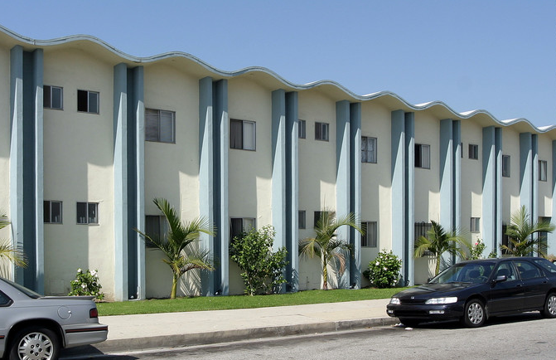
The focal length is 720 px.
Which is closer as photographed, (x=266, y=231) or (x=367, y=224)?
(x=266, y=231)

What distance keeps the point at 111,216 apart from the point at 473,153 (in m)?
18.1

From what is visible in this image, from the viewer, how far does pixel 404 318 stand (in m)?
15.2

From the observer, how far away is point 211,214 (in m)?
21.5

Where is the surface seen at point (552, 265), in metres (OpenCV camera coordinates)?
(6.63, 2.07, 17.88)

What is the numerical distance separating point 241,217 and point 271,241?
49.4 inches

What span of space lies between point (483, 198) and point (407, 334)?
1935 centimetres

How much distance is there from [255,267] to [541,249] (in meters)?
18.0

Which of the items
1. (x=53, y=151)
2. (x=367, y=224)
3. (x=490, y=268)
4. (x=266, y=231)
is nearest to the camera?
(x=490, y=268)

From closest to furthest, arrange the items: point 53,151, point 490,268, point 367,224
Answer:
point 490,268 → point 53,151 → point 367,224

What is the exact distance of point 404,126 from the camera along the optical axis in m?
28.2

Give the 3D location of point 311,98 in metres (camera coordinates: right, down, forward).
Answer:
(1.14, -2.85, 25.24)

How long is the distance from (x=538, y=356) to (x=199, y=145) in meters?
13.1

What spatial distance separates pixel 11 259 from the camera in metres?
17.2

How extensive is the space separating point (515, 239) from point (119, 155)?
65.2ft

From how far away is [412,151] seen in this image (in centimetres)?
2806

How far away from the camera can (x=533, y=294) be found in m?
16.4

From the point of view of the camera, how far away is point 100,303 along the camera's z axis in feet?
60.0

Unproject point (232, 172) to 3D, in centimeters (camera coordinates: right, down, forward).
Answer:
(-145, -22, 2274)

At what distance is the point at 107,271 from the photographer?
63.8 feet

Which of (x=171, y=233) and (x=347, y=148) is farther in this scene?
(x=347, y=148)

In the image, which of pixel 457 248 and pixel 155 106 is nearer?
pixel 155 106

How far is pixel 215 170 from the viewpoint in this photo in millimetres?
21972
